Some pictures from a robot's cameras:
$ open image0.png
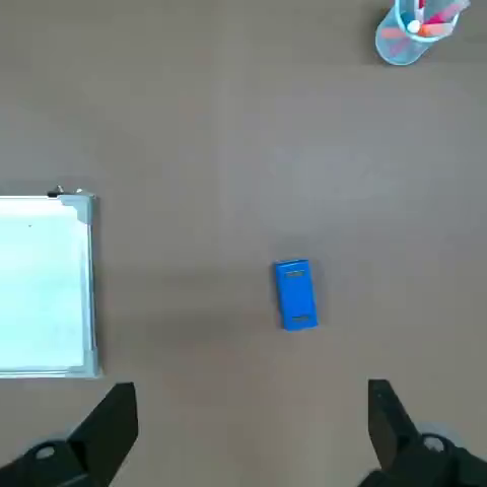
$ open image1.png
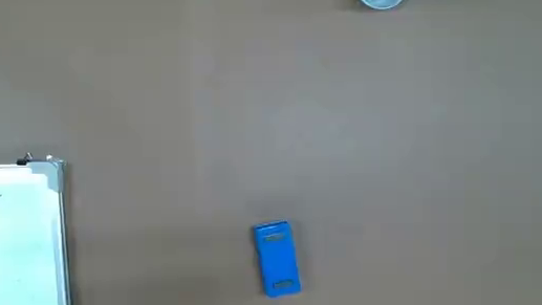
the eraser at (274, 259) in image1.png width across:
2.2 inches.
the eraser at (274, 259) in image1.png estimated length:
4.4 inches.
